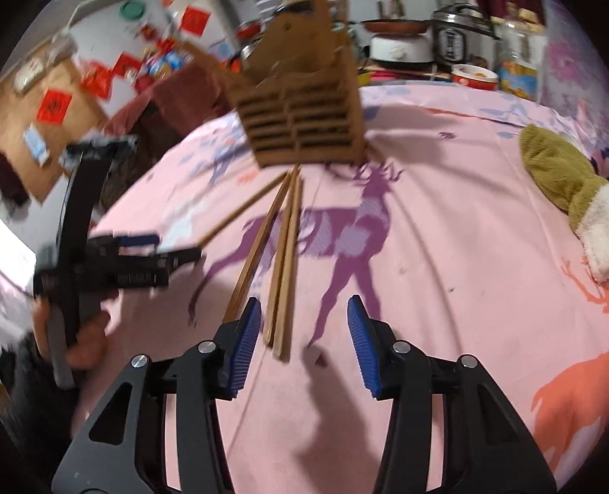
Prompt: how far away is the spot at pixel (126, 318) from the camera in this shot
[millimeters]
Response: Depth: 189 mm.

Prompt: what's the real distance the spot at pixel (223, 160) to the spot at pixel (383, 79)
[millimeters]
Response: Best guess: 595 mm.

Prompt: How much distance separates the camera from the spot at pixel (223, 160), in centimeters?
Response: Somewhere near 35.6 cm.

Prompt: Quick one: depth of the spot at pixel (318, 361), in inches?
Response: Depth: 5.1 in.

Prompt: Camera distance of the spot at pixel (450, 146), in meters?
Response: Close to 0.234 m.

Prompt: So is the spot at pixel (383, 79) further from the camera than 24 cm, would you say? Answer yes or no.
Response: Yes.

